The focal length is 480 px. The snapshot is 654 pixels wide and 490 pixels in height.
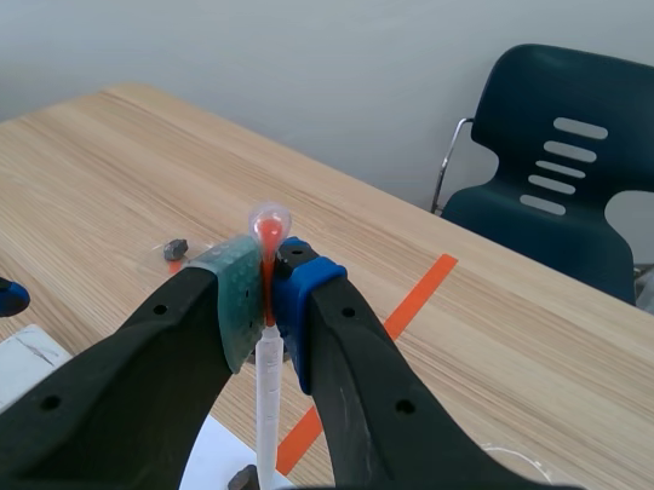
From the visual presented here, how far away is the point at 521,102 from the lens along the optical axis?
1.03 m

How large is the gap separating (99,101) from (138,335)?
835 mm

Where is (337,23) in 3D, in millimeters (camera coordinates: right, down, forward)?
(22, -480, 1023)

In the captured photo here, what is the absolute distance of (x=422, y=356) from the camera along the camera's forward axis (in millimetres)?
463

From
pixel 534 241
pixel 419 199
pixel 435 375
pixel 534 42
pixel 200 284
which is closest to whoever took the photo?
pixel 200 284

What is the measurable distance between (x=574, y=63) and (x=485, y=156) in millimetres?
289

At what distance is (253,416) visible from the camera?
1.307ft

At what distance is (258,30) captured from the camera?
1025 mm

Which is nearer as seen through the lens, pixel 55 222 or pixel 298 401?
pixel 298 401

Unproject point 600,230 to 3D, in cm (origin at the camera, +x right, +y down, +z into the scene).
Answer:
(64.9, -3.4, 113.4)

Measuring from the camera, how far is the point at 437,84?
1096 mm

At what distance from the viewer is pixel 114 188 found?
61.2 cm

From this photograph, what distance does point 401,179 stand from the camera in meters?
1.27

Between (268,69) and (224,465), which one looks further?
(268,69)

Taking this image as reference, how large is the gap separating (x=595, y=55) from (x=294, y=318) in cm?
111.3

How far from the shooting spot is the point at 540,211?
1.17 meters

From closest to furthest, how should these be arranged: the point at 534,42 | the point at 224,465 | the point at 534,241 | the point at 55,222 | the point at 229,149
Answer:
the point at 224,465, the point at 55,222, the point at 229,149, the point at 534,42, the point at 534,241

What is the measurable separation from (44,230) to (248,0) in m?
0.68

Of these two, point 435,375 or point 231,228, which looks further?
point 231,228

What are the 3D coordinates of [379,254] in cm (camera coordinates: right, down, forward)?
(6.2, 1.2, 56.6)

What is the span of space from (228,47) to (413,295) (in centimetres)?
78.4

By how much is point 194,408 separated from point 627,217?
4.354ft

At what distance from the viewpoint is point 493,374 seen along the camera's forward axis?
45.6 cm
